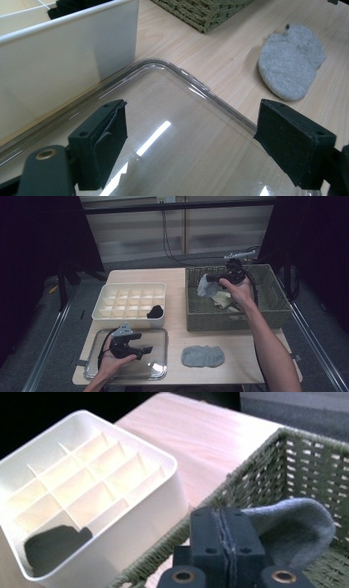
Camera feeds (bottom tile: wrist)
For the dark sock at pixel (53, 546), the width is 3.5 cm.
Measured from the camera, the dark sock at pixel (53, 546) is 28.4 cm away.
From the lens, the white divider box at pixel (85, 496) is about 38.5 cm away.
